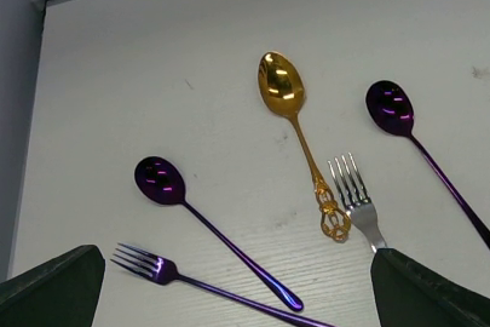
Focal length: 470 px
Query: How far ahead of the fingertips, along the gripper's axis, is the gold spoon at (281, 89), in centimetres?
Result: 29.3 cm from the fingertips.
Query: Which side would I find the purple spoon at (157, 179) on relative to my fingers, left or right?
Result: Left for the purple spoon at (157, 179).
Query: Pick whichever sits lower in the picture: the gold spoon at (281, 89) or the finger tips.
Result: In the picture, the finger tips appear lower than the gold spoon at (281, 89).
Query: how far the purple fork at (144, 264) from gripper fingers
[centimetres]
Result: roughly 30.0 cm
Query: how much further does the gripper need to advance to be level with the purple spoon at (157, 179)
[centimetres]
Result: Something like 21.7 cm.
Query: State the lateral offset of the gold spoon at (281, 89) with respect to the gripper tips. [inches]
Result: Should be 1.2 in right.
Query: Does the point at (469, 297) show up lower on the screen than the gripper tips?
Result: Yes.
